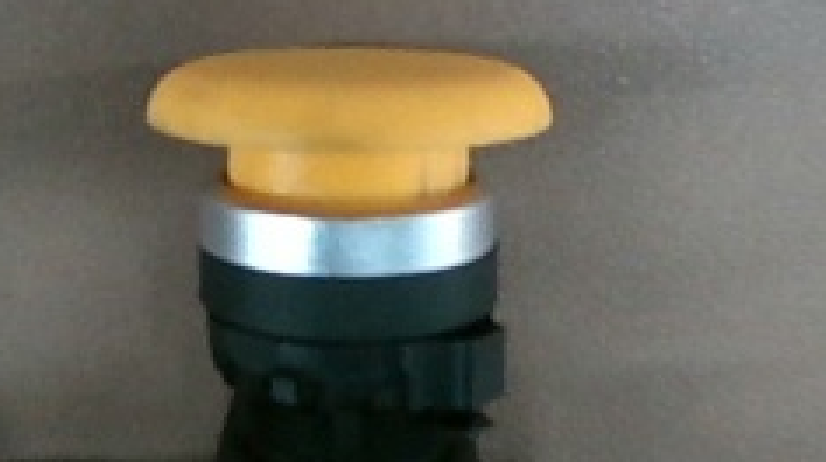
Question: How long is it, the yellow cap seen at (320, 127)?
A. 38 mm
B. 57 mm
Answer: A. 38 mm

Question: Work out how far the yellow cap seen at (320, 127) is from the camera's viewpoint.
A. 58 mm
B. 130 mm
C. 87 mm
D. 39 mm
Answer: B. 130 mm

